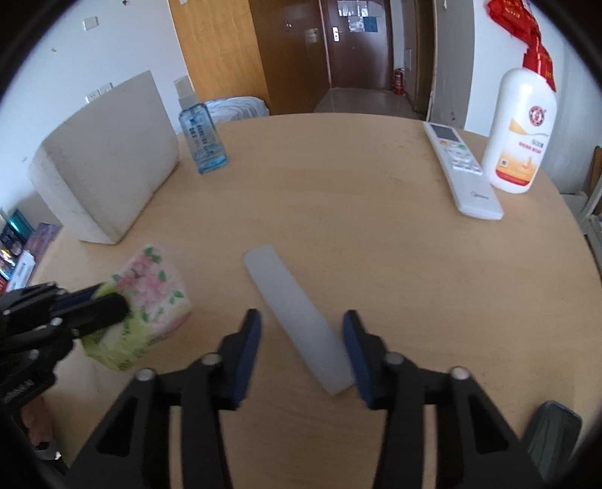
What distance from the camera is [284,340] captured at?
0.417 ft

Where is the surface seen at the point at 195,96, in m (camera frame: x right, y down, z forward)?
(-0.120, -0.180, 0.194)

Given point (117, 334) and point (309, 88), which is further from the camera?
point (309, 88)

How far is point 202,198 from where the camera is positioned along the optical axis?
226 millimetres

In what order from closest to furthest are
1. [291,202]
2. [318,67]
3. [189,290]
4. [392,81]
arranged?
[189,290], [291,202], [318,67], [392,81]

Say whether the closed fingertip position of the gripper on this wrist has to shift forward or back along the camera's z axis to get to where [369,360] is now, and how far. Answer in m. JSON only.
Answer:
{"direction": "back", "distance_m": 0.051}

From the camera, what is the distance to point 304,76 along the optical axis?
1.843 meters

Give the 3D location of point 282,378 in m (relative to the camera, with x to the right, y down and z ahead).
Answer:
(-0.011, 0.067, 0.114)

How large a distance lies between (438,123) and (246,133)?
6.094ft

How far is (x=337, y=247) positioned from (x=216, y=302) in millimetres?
93

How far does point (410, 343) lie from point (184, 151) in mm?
403

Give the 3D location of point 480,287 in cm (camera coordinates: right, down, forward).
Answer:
(12.5, 2.2, 12.4)

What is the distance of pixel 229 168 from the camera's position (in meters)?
0.255

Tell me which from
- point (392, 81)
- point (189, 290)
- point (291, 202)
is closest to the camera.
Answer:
point (189, 290)

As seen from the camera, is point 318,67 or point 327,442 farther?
point 318,67

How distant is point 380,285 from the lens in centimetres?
13.9

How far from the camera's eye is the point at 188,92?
18.5cm

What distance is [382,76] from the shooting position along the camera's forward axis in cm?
261.8

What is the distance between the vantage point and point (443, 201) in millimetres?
176

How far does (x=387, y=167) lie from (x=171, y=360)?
255 millimetres

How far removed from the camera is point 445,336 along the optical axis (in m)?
0.112

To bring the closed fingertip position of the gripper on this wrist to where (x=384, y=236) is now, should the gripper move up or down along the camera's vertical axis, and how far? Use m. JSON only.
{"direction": "up", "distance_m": 0.051}

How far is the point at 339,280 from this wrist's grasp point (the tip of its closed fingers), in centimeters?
3.5

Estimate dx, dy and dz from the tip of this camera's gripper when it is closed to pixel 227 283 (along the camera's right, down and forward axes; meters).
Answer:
(-0.053, -0.017, 0.027)

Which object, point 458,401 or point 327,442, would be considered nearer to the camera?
point 458,401

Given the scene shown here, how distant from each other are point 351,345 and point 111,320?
0.131 m

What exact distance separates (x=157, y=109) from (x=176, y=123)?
140.3cm
